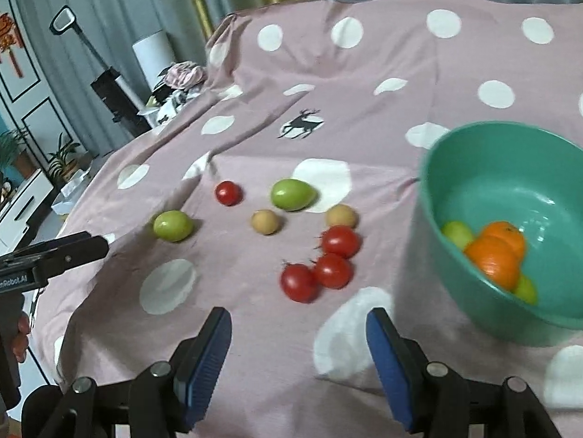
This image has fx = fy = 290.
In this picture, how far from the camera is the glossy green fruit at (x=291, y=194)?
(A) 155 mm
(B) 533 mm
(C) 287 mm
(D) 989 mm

(C) 287 mm

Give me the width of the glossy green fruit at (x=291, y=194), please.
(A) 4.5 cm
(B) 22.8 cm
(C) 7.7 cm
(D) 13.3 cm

(A) 4.5 cm

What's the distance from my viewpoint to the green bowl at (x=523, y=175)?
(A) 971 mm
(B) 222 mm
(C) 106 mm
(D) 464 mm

(B) 222 mm

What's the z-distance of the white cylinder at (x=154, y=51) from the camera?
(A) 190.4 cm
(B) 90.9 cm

(B) 90.9 cm

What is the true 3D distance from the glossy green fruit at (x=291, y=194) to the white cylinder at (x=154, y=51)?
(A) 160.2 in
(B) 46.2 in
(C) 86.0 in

(B) 46.2 in

